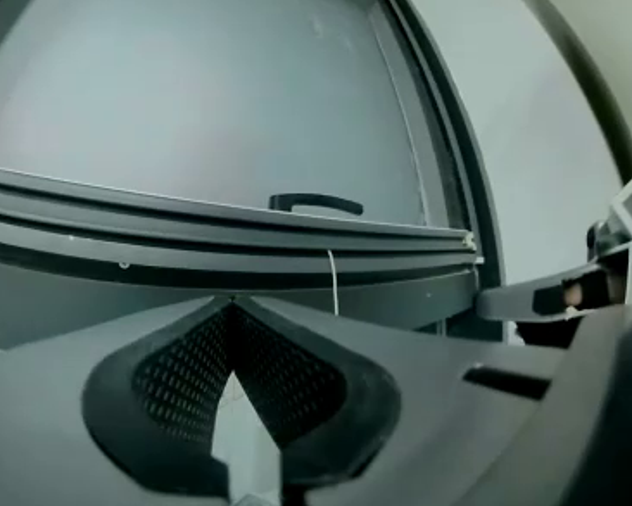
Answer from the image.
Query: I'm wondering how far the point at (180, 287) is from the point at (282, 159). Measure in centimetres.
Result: That's roughly 23.0 cm.
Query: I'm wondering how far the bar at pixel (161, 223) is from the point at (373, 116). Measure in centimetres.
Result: That's roughly 47.8 cm.
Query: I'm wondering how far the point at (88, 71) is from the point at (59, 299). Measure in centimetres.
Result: That's roughly 26.9 cm.
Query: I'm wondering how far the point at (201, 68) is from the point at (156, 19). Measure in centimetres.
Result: That's roughly 11.3 cm.
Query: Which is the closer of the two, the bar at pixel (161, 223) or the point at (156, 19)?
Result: The bar at pixel (161, 223) is closest.
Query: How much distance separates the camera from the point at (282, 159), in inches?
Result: 13.5 in.
